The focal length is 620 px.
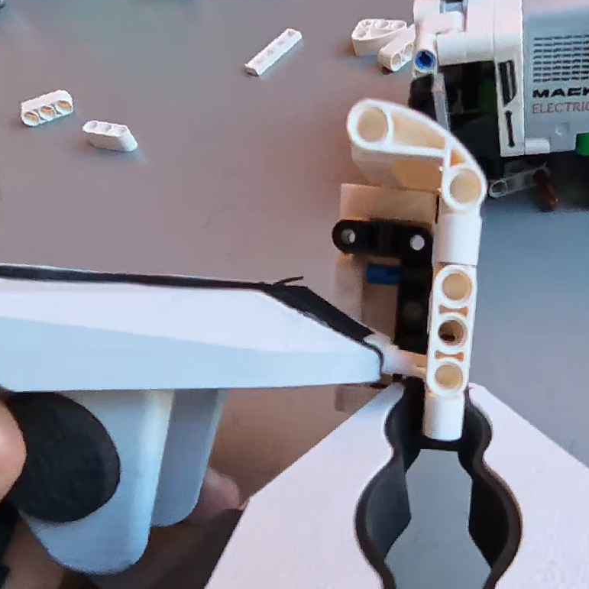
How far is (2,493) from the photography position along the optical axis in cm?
12.6

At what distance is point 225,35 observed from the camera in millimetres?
366

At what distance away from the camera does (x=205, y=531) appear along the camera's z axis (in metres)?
0.090

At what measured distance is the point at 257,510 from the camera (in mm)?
93

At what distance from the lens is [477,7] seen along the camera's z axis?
19.7cm

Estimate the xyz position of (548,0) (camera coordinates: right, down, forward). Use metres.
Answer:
(0.074, -0.080, 0.189)

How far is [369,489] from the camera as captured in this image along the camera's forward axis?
94 millimetres

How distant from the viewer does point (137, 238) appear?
28.3 cm

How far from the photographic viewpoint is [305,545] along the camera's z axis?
0.277ft

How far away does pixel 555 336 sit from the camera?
0.189 meters
